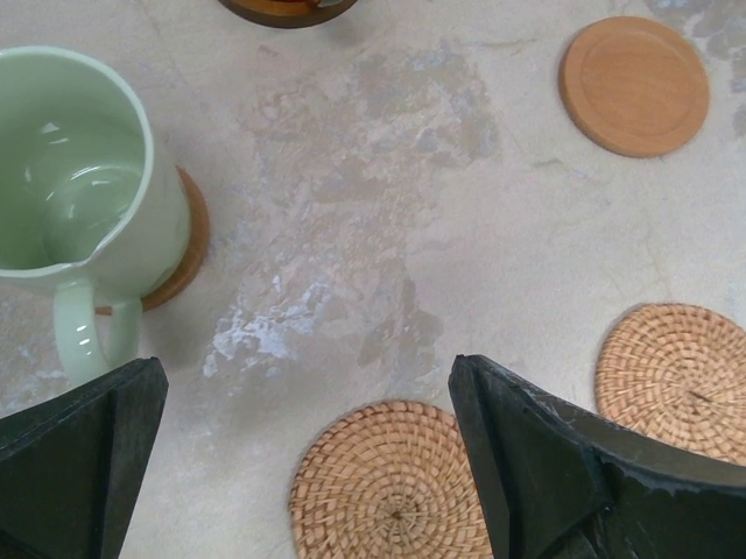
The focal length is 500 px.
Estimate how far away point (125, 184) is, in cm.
26.8
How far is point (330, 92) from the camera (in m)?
0.289
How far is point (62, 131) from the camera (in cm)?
21.8
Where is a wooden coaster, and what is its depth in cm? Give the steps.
Location: (632, 75)
Edge pixels: (581, 33), (688, 140)
Span in the image = √((688 - 581)² + (140 - 33)²) = 151 px
True span ≈ 9.0 cm
Distance = focal length × true span / span in the image = 500 × 9.0 / 151 = 29.8 cm
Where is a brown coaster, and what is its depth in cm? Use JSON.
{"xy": [192, 259], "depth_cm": 26.0}
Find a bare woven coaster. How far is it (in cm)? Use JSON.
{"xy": [687, 387], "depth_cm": 26.2}
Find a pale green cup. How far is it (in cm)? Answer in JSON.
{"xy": [42, 192], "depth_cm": 24.1}
